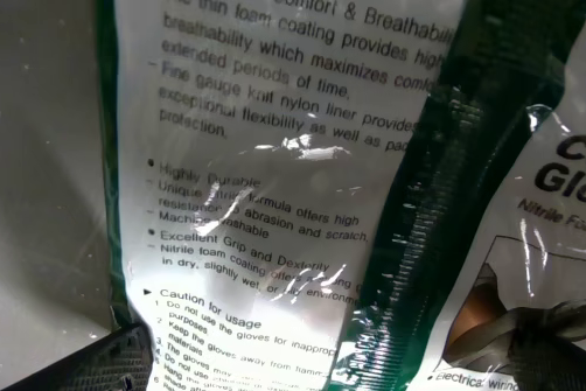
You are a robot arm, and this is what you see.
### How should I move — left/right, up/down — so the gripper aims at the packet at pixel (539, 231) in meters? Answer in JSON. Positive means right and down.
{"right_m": 0.043, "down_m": -0.035}

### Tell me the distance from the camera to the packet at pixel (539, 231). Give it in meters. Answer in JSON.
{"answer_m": 0.076}

